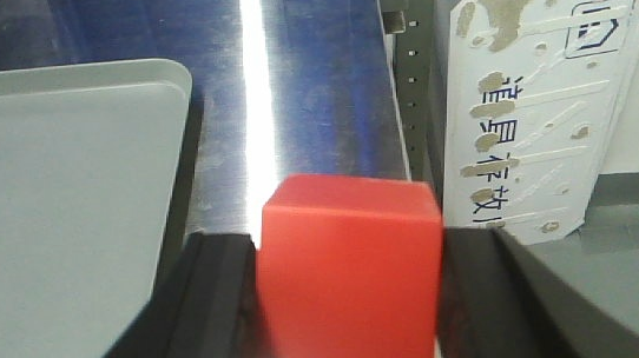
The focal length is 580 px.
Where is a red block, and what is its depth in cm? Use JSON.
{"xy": [351, 249], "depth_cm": 9.7}
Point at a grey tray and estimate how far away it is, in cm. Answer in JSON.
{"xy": [74, 144], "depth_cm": 37.3}
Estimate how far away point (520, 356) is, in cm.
7.9
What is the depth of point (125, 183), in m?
0.35
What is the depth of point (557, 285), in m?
0.09
